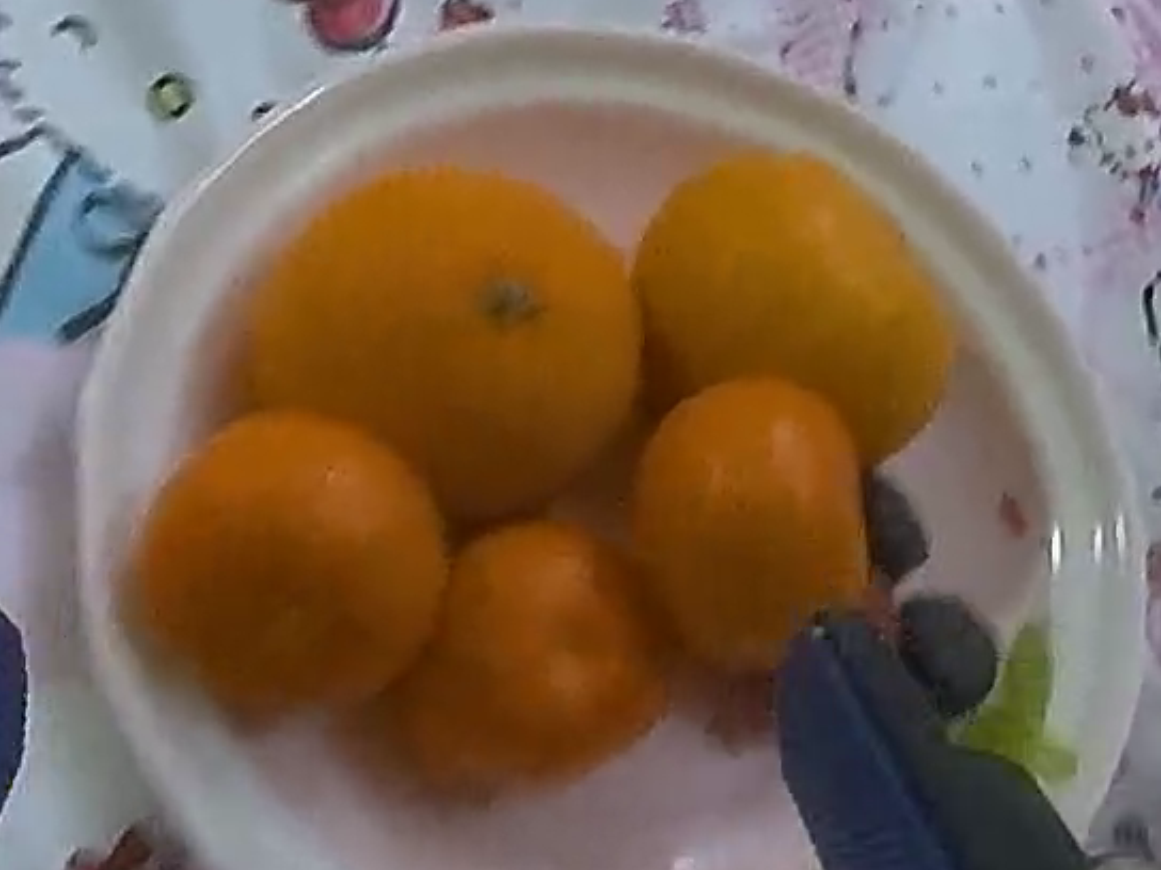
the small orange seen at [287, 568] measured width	44 millimetres.
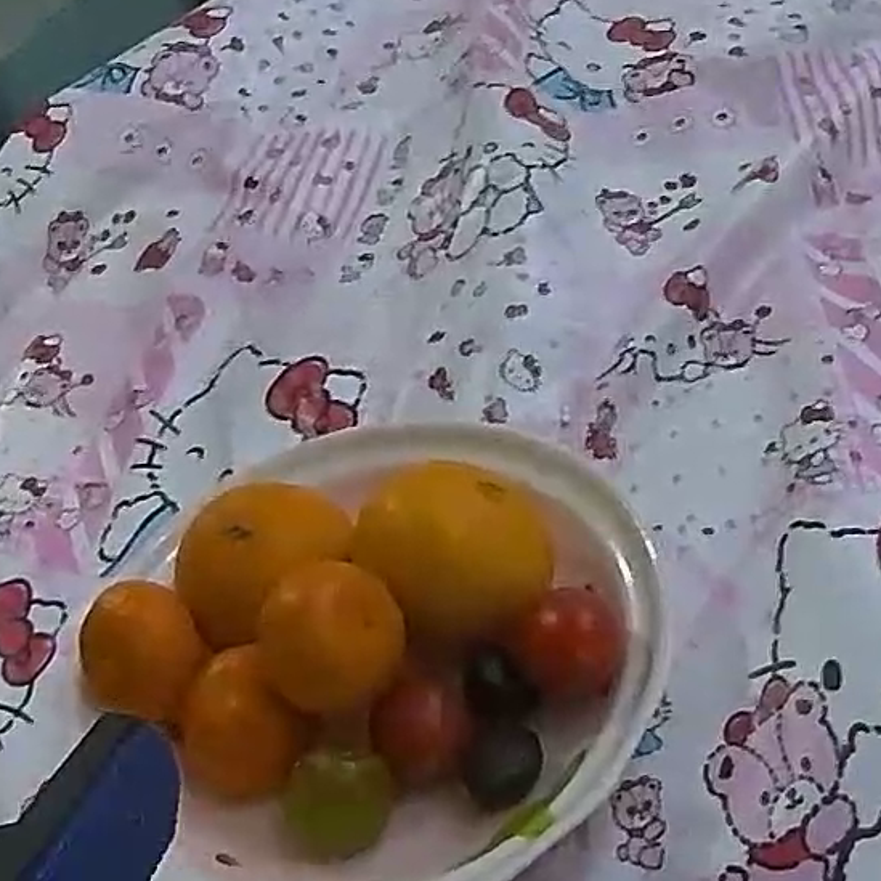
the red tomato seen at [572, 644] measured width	30 millimetres.
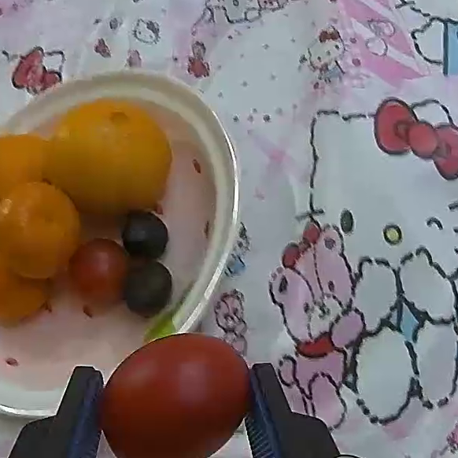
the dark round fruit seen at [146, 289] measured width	22 millimetres.
